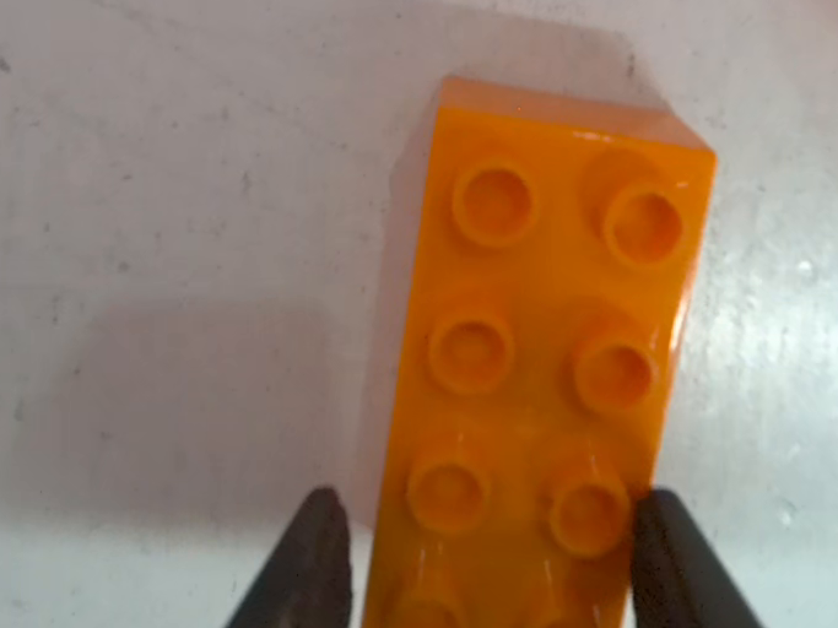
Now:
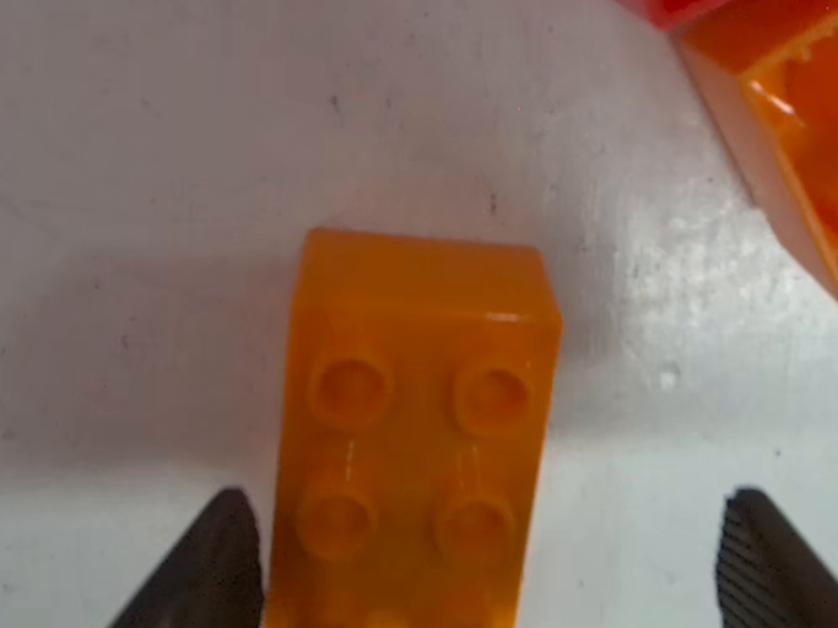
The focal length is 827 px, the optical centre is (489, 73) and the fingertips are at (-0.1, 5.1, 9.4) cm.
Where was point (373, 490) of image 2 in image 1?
[512, 319]
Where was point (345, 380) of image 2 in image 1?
[490, 194]
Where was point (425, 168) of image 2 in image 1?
[564, 21]
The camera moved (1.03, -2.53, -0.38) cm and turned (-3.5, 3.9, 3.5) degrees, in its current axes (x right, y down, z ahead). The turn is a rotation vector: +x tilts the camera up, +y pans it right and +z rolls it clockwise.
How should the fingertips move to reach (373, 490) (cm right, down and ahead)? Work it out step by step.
Same point in image 1: (512, 319)
Lens distortion: small
Without the rotation = (512, 319) rotated by (3.5, -3.9, -3.5) degrees = (469, 265)
Disparity in y = 265 - 490 = -225 px
Pixels from centre = 265 - 73 = 192 px
Depth = (focal length · move down - pixels from centre · move ahead) / disparity = (827 · (-2.53) - 192 · (-0.38)) / (-225) = (-2092.31 - (-72.96)) / (-225) = -2019.35 / (-225) = 9.0 cm
Right of the camera ≈ -1.3 cm
Down from the camera ≈ 4.2 cm
Offset = (right, down, depth) - fingertips = (-1.3, 4.2, 9.0) - (-0.1, 5.1, 9.4) = (-1.2, -0.9, -0.4) cm
Between the fingers? yes
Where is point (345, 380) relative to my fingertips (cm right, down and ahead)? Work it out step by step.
Same point in image 1: (490, 194)
Lens distortion: small
Without the rotation = (490, 194) rotated by (3.5, -3.9, -3.5) degrees = (440, 144)
Disparity in y = 144 - 380 = -236 px
Pixels from centre = 144 - 73 = 71 px
Depth = (focal length · move down - pixels from centre · move ahead) / disparity = (827 · (-2.53) - 71 · (-0.38)) / (-236) = (-2092.31 - (-26.98)) / (-236) = -2065.33 / (-236) = 8.8 cm
Right of the camera ≈ -1.5 cm
Down from the camera ≈ 3.0 cm
Offset = (right, down, depth) - fingertips = (-1.5, 3.0, 8.8) - (-0.1, 5.1, 9.4) = (-1.4, -2.1, -0.6) cm
Between the fingers? no
